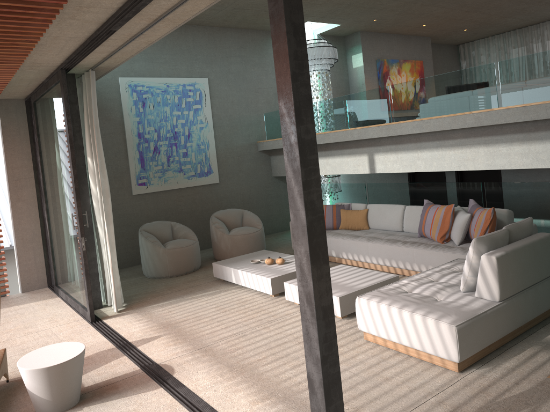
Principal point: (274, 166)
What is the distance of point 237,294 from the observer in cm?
595

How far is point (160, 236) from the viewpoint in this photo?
24.8ft

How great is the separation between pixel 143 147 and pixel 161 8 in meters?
4.96

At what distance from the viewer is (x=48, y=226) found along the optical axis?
693 cm

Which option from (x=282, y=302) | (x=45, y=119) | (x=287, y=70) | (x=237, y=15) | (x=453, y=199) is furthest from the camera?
(x=237, y=15)

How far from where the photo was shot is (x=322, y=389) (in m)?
2.33

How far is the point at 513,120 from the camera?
553 cm

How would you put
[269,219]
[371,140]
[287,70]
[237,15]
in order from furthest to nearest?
[269,219], [237,15], [371,140], [287,70]

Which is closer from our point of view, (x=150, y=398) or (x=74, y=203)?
(x=150, y=398)

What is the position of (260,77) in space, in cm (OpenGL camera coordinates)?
(-30, 187, -997)

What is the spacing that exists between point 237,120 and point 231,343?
19.0 ft

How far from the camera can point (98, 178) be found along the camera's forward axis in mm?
5772

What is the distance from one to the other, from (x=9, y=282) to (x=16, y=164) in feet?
12.8

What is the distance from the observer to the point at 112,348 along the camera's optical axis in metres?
4.65

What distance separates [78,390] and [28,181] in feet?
15.2

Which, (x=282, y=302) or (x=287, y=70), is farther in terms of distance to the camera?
(x=282, y=302)

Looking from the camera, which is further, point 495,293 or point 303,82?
point 495,293

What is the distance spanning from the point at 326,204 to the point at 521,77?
471cm

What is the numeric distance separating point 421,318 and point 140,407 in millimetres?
2169

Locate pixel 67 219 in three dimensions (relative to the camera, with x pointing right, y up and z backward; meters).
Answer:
(-2.58, -0.67, -5.91)

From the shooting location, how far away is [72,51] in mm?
4771

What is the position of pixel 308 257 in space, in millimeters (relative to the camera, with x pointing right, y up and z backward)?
(161, -447, -2315)

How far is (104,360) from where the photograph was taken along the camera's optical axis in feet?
14.4
